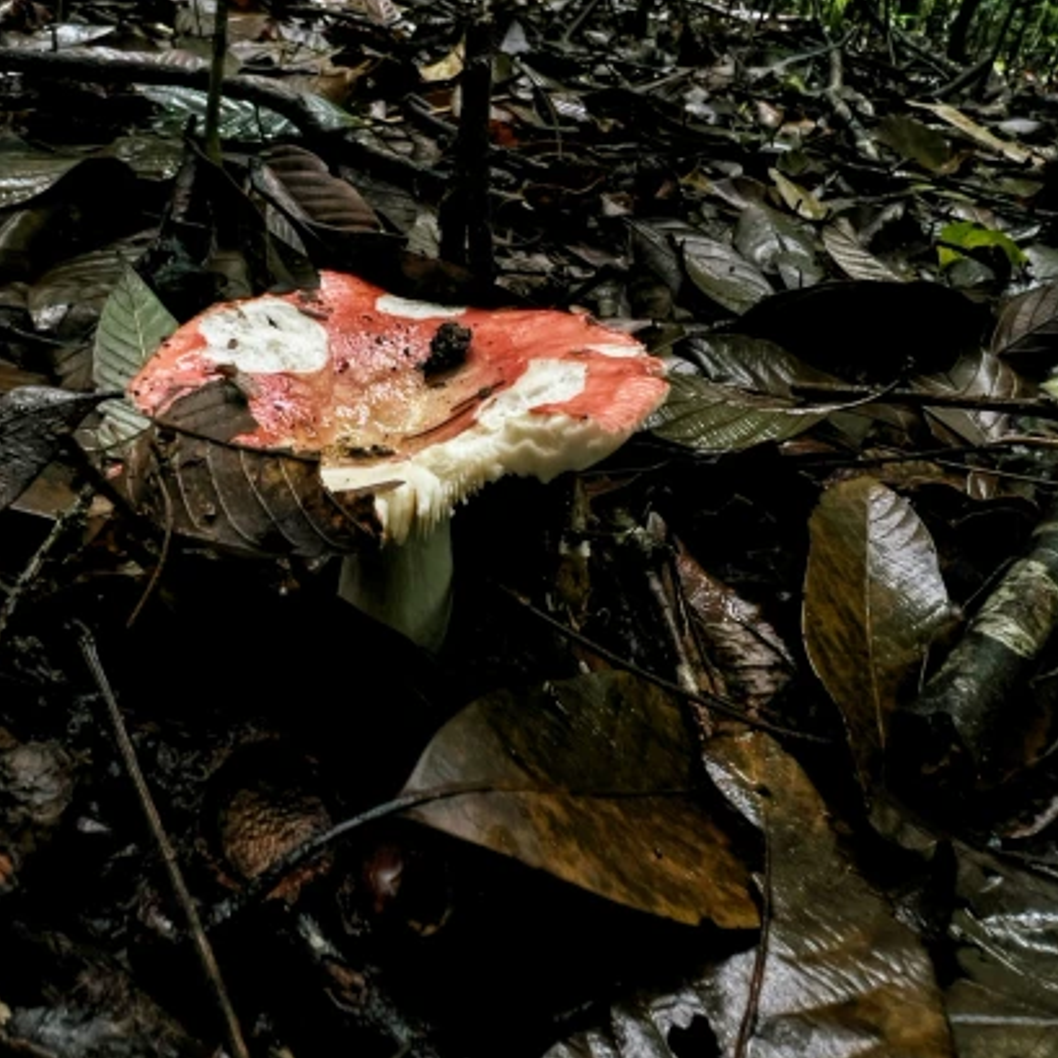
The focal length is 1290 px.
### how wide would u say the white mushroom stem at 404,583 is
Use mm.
18 mm

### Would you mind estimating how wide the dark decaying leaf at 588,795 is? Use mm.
29 mm

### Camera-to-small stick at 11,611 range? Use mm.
188 mm

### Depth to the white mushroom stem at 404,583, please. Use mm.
216 mm

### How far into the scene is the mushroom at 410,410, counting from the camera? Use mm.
233 mm

